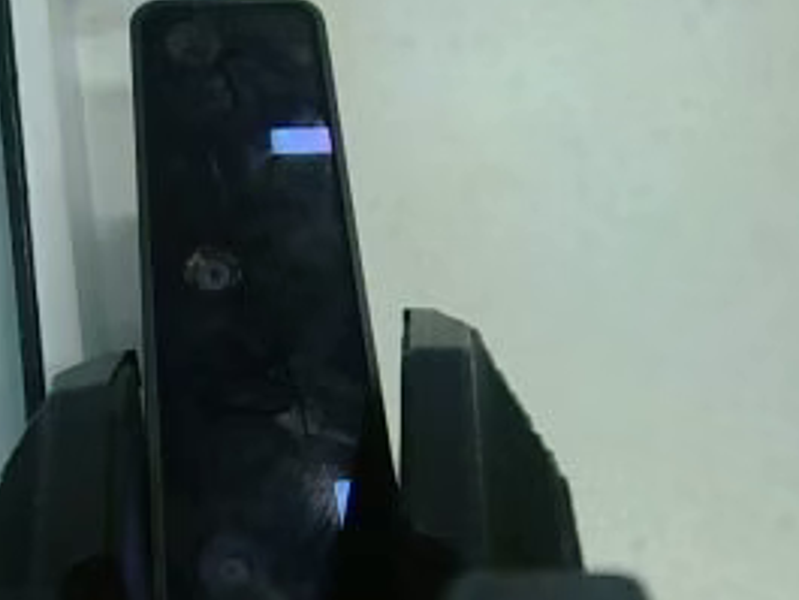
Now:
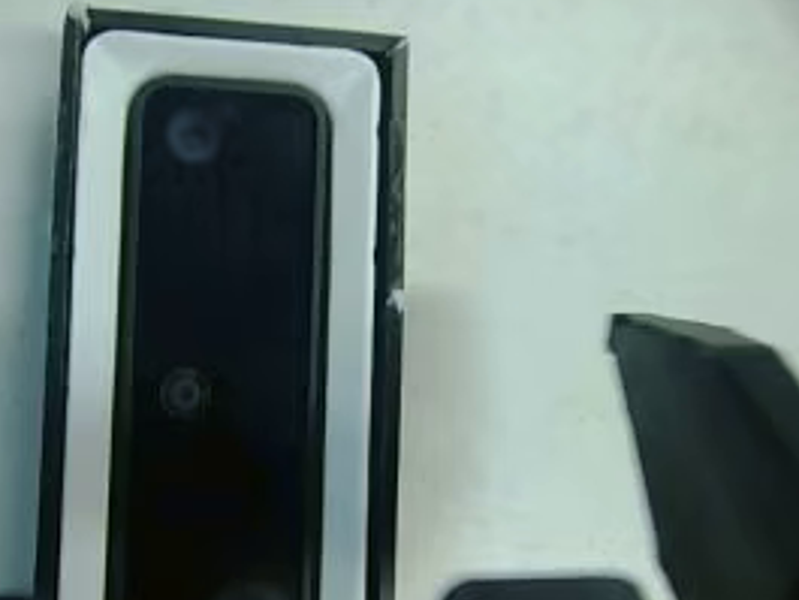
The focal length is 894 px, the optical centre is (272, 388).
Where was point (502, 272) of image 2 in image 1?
[403, 79]
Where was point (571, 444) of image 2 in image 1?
[492, 213]
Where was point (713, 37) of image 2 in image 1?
out of view
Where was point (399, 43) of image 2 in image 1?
out of view
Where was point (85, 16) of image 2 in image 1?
out of view
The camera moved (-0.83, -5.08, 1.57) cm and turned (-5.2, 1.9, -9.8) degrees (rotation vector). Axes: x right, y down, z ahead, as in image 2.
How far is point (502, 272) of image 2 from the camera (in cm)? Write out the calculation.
Same point in image 1: (403, 79)
Lens distortion: small
Without the rotation = (403, 79) rotated by (5.2, -1.9, 9.8) degrees = (436, 13)
Parallax in y = 13 - 272 = -259 px
Pixels from centre = 13 - 388 = -375 px
Depth = (focal length * move down - pixels from centre * move ahead) / parallax = (894 * (-5.08) - (-375) * 1.57) / (-259) = (-4541.52 - (-588.75)) / (-259) = -3952.77 / (-259) = 15.3 cm
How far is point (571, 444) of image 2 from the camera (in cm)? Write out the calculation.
Same point in image 1: (492, 213)
Lens distortion: small
Without the rotation = (492, 213) rotated by (5.2, -1.9, 9.8) degrees = (499, 168)
Parallax in y = 168 - 444 = -276 px
Pixels from centre = 168 - 388 = -220 px
Depth = (focal length * move down - pixels from centre * move ahead) / parallax = (894 * (-5.08) - (-220) * 1.57) / (-276) = (-4541.52 - (-345.4)) / (-276) = -4196.12 / (-276) = 15.2 cm
